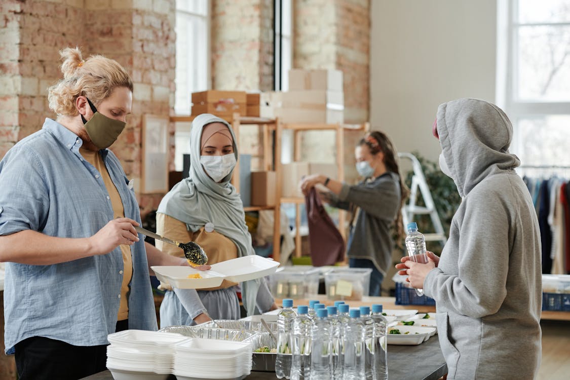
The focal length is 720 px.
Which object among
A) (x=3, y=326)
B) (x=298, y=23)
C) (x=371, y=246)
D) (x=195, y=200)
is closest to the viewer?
(x=195, y=200)

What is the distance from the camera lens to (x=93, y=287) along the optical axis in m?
2.10

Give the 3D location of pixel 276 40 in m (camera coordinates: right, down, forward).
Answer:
(-0.07, -1.34, 6.48)

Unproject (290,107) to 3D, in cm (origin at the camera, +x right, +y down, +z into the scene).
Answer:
(4, -66, 576)

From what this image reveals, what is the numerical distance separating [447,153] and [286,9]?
5.33 meters

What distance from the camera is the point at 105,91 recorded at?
2219 mm

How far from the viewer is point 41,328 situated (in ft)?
6.77

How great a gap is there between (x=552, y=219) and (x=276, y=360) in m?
5.12

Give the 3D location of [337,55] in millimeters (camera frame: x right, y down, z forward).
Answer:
(507, -1302, 7008)

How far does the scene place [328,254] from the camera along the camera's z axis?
5199 millimetres

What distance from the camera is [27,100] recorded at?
13.6 feet

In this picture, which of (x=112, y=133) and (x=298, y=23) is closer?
(x=112, y=133)

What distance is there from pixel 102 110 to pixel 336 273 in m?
2.04

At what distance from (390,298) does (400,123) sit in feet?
12.2

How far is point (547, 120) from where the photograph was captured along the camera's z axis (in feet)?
24.3

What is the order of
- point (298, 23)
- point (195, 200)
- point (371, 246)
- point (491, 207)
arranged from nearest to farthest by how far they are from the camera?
1. point (491, 207)
2. point (195, 200)
3. point (371, 246)
4. point (298, 23)

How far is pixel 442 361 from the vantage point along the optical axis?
2.23 metres

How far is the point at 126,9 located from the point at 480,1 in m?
4.05

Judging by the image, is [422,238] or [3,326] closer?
[422,238]

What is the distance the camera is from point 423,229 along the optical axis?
705cm

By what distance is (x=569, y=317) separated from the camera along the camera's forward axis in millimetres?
3900

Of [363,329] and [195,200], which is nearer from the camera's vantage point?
[363,329]

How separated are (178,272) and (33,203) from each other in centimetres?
59
